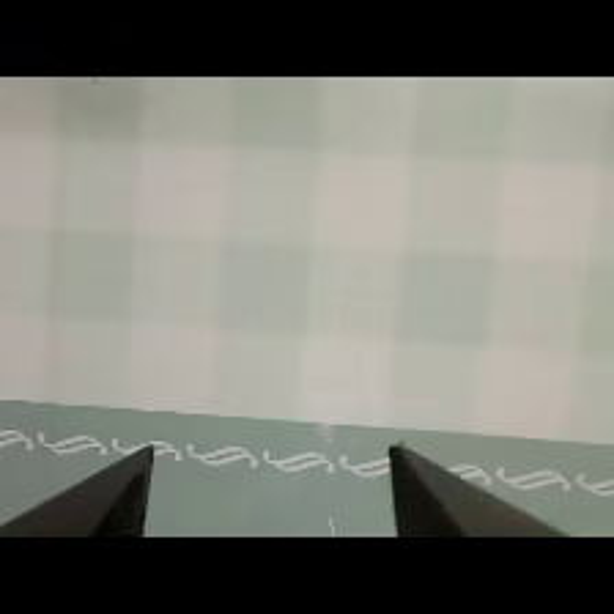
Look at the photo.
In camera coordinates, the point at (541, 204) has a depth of 0.286m.
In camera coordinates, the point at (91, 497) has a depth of 0.151m.
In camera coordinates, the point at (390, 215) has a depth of 0.291m.
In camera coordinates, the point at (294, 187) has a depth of 0.293m.
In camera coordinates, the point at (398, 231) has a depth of 0.292m.
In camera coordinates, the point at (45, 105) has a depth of 0.296m.
